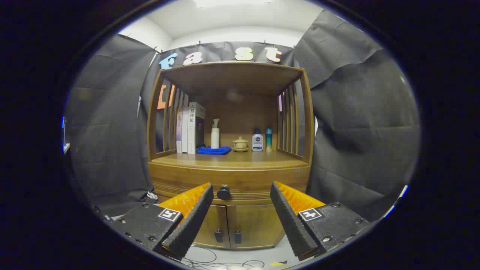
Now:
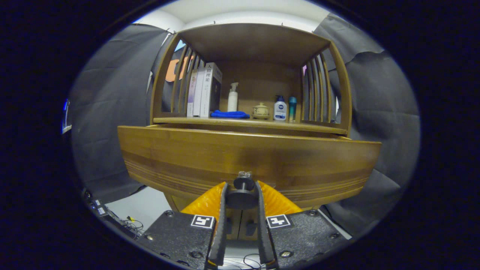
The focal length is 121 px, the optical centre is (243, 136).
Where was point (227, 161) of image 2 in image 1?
[218, 181]
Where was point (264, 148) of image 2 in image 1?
[233, 176]
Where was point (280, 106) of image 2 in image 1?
[257, 139]
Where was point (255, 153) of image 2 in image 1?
[229, 178]
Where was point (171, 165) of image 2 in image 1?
[191, 184]
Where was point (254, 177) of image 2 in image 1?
[230, 187]
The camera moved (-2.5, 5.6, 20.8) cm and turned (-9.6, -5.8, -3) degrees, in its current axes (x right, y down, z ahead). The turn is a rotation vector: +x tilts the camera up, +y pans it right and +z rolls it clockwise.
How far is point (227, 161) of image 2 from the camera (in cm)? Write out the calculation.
In image 1: (218, 181)
Lens distortion: too large to triangulate
Depth by eye ~ 14.5 cm
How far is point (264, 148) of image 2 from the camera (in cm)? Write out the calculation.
In image 1: (233, 176)
Lens distortion: too large to triangulate
Depth by eye ~ 13.9 cm
